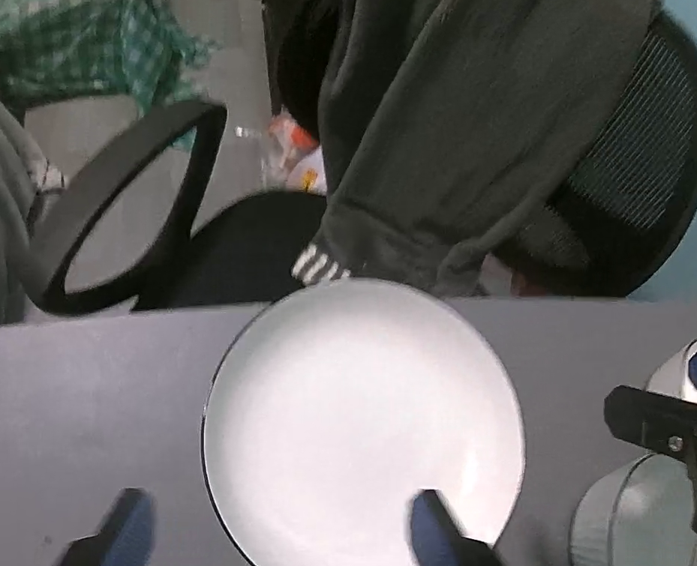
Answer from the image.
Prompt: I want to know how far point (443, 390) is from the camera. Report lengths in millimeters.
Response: Roughly 264 millimeters.

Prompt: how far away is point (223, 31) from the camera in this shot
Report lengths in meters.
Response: Roughly 1.397 meters.

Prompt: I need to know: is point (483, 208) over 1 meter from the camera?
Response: No.

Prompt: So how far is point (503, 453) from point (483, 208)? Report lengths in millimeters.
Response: Roughly 310 millimeters.

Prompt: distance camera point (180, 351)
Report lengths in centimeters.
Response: Roughly 25.9 centimeters.

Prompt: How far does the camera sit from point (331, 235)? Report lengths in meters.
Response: Roughly 0.553 meters.

